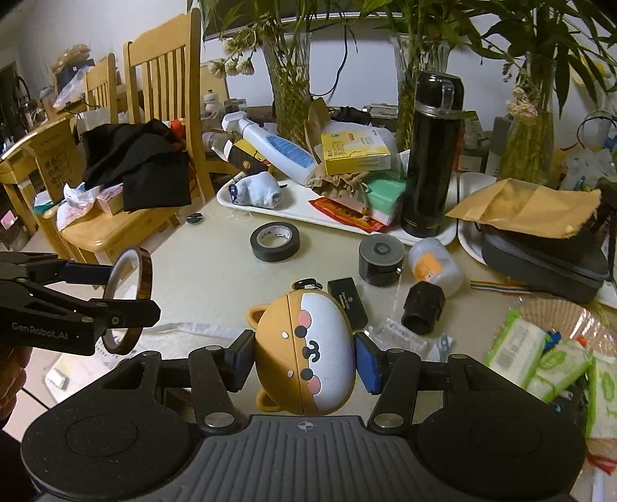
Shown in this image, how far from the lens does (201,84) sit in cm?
108.4

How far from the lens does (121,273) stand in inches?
8.54

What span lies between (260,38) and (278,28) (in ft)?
0.388

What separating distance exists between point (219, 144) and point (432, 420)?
0.616m

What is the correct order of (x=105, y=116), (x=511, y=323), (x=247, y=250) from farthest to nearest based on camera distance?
(x=105, y=116) > (x=247, y=250) > (x=511, y=323)

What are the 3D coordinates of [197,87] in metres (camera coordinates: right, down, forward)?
(-0.294, -0.494, 0.639)

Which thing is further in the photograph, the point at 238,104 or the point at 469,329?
the point at 238,104

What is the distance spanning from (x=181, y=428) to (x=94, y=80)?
150.7cm

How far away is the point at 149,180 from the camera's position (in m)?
0.635

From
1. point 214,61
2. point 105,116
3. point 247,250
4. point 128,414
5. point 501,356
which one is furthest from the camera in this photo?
point 105,116

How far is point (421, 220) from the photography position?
39.9cm

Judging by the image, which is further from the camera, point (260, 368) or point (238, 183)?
point (238, 183)

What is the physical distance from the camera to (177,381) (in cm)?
8.4

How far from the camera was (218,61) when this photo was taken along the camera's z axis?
289mm

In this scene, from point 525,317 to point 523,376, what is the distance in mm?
97

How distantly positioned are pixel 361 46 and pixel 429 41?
0.665m

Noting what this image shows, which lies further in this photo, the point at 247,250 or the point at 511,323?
the point at 247,250

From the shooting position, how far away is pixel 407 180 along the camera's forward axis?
0.388 metres

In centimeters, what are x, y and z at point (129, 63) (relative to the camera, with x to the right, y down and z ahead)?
(-61.4, -71.4, 67.9)

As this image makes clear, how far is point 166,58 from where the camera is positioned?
65.2 centimetres

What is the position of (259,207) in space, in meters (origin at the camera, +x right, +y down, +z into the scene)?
(-0.077, -0.103, 0.483)

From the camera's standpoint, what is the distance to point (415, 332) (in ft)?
0.987

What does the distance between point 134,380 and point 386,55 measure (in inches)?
43.18
